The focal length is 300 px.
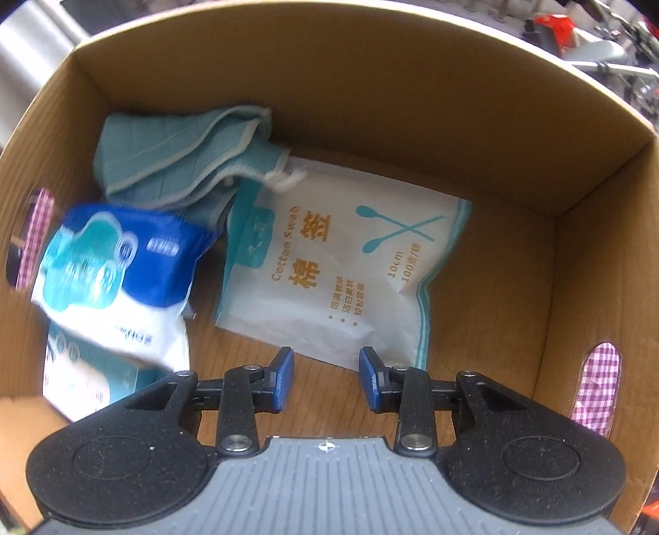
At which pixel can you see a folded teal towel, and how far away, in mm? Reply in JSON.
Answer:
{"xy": [177, 164], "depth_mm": 173}

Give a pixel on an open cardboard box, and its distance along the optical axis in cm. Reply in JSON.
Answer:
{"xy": [412, 82], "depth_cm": 11.8}

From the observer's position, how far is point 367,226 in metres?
0.165

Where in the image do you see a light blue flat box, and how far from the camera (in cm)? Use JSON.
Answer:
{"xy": [77, 378], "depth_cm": 15.4}

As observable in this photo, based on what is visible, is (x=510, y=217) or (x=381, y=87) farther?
(x=510, y=217)

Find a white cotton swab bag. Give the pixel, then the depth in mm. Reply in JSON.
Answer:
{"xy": [342, 264], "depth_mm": 169}

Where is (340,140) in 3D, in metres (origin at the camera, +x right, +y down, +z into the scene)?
(0.008, -0.087, 0.178)

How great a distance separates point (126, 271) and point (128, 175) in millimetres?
75

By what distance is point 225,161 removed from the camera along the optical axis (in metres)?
0.153

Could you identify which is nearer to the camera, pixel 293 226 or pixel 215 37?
pixel 215 37

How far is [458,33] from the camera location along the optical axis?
8.4 cm

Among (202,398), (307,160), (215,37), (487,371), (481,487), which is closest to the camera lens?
(481,487)

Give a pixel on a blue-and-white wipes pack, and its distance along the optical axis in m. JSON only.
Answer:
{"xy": [120, 264], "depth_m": 0.150}

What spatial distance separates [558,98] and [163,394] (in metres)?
0.187

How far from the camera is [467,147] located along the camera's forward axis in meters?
0.145

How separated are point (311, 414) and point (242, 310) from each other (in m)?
0.071

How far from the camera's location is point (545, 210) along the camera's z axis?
16.6 centimetres

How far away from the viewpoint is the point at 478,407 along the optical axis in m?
0.067

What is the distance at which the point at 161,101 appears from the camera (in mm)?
168

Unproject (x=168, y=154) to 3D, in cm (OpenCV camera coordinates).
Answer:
(-10.6, -8.5, 17.3)

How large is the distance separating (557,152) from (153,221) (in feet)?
0.729

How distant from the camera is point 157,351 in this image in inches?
5.54
